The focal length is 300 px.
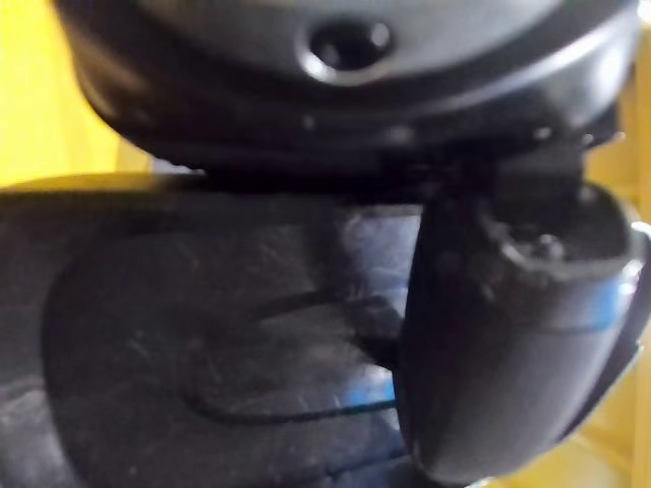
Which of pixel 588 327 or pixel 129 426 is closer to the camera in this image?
pixel 588 327

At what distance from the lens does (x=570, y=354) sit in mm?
46

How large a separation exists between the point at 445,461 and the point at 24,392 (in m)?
0.09

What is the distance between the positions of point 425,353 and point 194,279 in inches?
1.93

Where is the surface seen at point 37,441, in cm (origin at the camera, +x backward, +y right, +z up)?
(-6.2, -6.3, -3.7)

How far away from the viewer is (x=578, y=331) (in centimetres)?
4.4

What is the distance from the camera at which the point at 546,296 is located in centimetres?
4.3

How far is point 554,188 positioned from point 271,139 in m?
0.05

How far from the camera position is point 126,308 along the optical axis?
61 mm

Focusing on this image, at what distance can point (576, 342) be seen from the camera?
0.04 meters

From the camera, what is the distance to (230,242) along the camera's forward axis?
0.201 ft

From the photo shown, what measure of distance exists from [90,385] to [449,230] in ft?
0.26

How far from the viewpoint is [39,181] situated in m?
0.06

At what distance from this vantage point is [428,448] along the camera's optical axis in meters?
0.07

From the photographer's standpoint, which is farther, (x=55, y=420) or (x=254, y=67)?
(x=55, y=420)

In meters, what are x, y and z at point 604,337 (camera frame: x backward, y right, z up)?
(-0.044, 0.039, -0.011)

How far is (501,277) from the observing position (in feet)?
0.15

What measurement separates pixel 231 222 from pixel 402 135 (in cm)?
3.6

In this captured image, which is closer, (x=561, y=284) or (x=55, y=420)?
(x=561, y=284)

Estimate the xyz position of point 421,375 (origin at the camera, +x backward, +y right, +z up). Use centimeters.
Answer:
(-6.3, 1.7, -2.3)
